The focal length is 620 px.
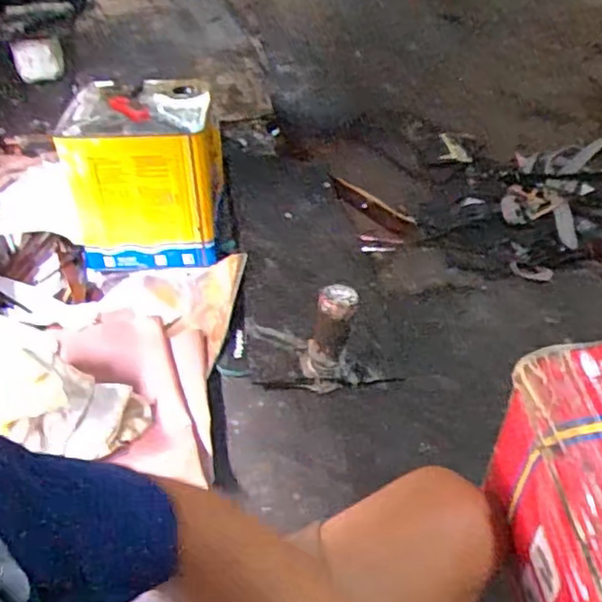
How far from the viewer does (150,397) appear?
3.034 feet

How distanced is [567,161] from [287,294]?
0.761m

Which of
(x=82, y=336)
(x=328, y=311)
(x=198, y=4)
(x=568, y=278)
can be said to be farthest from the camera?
(x=198, y=4)

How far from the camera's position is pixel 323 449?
2.958 feet

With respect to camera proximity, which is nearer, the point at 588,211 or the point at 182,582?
the point at 182,582

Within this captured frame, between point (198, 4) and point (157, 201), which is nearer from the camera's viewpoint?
point (157, 201)

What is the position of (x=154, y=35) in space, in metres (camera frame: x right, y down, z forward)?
(-0.497, -0.901, 2.122)

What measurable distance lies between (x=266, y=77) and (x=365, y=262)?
0.934 meters

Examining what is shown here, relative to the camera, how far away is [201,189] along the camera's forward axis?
1118mm

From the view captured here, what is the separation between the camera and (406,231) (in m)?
1.272

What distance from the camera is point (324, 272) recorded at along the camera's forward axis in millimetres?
1091

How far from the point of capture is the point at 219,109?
64.81 inches

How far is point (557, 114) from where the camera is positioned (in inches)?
61.94

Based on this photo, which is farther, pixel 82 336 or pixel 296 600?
pixel 82 336

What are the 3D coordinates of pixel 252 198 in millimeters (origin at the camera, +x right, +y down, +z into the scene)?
(-104, -220, 1345)

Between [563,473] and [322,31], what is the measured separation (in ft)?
8.606

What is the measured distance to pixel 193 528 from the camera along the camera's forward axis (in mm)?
390

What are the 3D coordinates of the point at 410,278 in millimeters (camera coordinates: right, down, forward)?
(202, -42, 1153)

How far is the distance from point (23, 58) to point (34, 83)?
0.070m

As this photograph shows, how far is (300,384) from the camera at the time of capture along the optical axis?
96.5 cm

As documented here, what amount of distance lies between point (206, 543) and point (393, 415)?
58.9 centimetres

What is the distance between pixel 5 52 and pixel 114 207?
102.3 centimetres

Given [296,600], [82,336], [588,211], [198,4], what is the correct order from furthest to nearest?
[198,4], [588,211], [82,336], [296,600]
